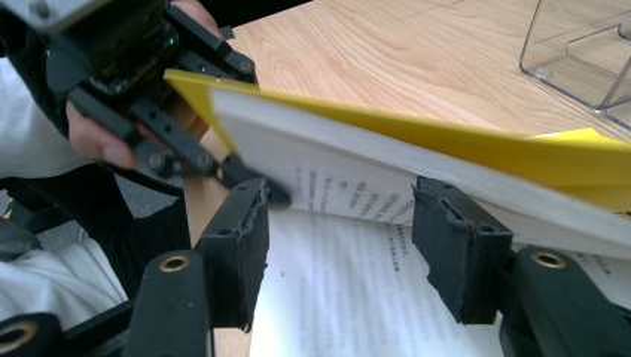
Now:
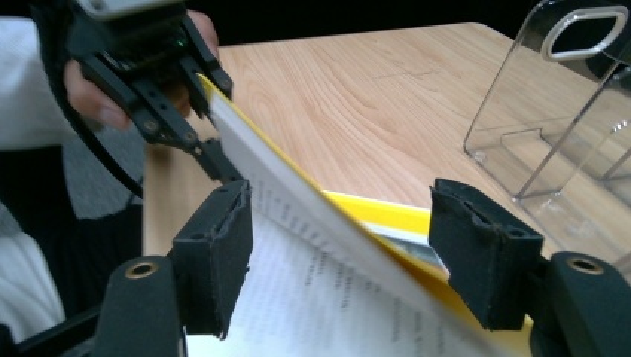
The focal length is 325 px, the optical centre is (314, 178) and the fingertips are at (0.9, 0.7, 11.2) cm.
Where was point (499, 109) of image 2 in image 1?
[556, 17]
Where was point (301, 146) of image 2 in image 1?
[332, 102]
